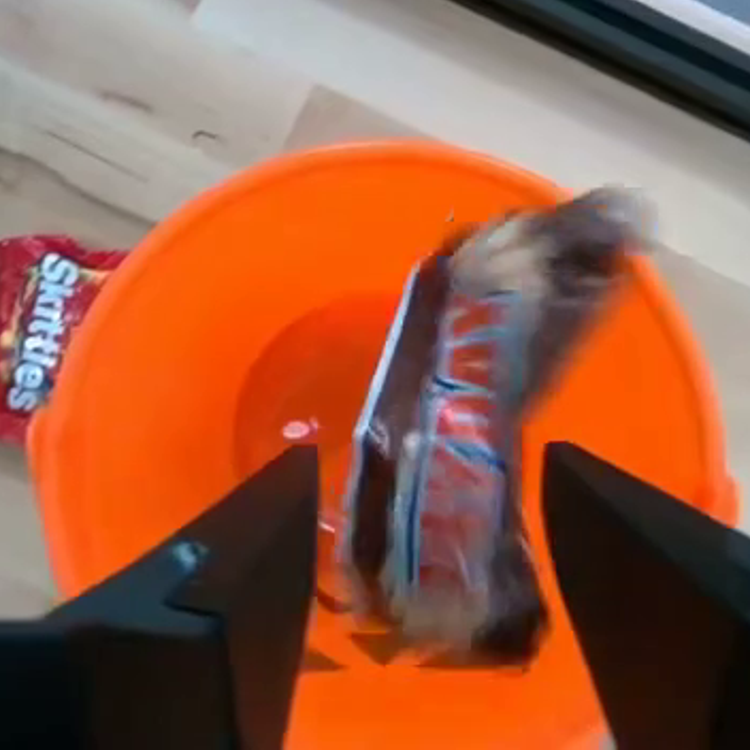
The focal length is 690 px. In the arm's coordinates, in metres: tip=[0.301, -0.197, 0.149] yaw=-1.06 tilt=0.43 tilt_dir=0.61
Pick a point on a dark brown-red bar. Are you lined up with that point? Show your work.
Dark brown-red bar: at (450, 433)
Going straight down, the gripper lands at: (450, 478)
Gap right in the image ≈ -0.001 m
Gap up in the image ≈ 0.007 m
Image right, in the arm's axes = (cos(yaw), sin(yaw)) = (cos(-1.06), sin(-1.06)) = (0.489, -0.872)
Image up, in the arm's axes = (-sin(yaw), cos(yaw)) = (0.872, 0.489)
Move = gap right × image right + gap up × image up = -0.001 × (0.489, -0.872) + 0.007 × (0.872, 0.489) = (0.006, 0.004) m
Goal = tip + move = (0.301, -0.197) + (0.006, 0.004) = (0.307, -0.193) m
Distance to move = √(0.006² + 0.004²) = 0.007 m
Lined up (within 0.02 m)? 0.007 < 0.02, so yes
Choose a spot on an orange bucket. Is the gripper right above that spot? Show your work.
Orange bucket: at (131, 410)
Going straight down, the gripper lands at: (450, 478)
Gap right in the image ≈ -0.075 m
Gap up in the image ≈ 0.010 m
Image right, in the arm's axes = (cos(yaw), sin(yaw)) = (cos(-1.06), sin(-1.06)) = (0.489, -0.872)
Image up, in the arm's axes = (-sin(yaw), cos(yaw)) = (0.872, 0.489)
Move = gap right × image right + gap up × image up = -0.075 × (0.489, -0.872) + 0.010 × (0.872, 0.489) = (-0.028, 0.070) m
Goal = tip + move = (0.301, -0.197) + (-0.028, 0.070) = (0.273, -0.127) m
Distance to move = √((-0.028)² + 0.070²) = 0.075 m
Lined up (within 0.02 m)? 0.075 ≥ 0.02, so no
